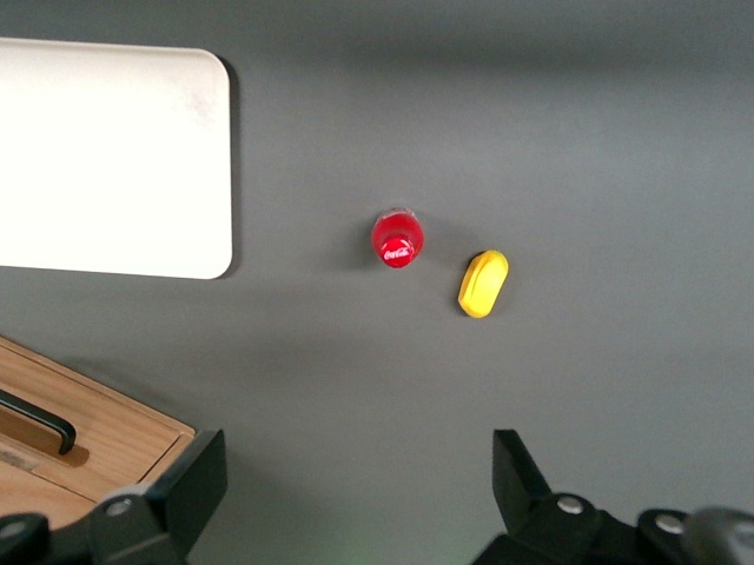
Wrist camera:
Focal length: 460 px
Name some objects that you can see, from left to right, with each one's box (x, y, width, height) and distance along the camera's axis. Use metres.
- wooden drawer box: [0, 338, 194, 191], 0.542 m
- white tray: [0, 39, 232, 240], 0.540 m
- red bottle: [371, 208, 53, 60], 0.381 m
- yellow object: [458, 250, 51, 68], 0.522 m

